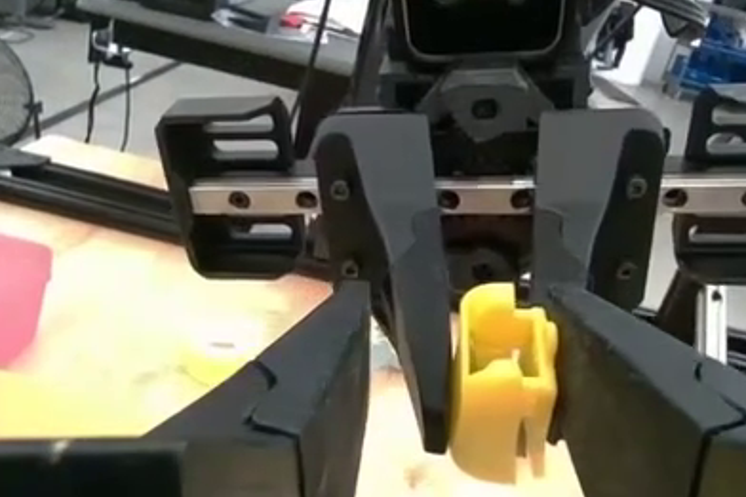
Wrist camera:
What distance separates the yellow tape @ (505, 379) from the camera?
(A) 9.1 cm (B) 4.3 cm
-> A
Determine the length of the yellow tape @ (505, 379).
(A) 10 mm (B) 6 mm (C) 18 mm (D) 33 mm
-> D
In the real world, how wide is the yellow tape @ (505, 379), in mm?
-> 16 mm.
